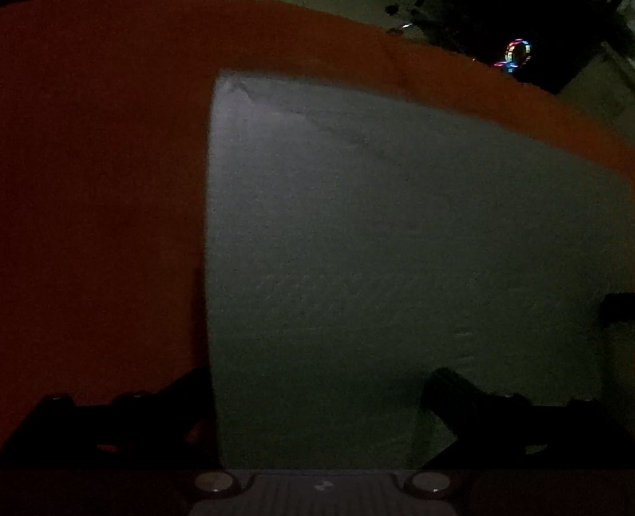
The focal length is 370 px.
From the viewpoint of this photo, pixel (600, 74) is 805 mm away.
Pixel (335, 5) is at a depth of 1492 mm.
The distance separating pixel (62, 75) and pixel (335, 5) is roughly 1668 mm.
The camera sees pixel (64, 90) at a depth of 242 mm.
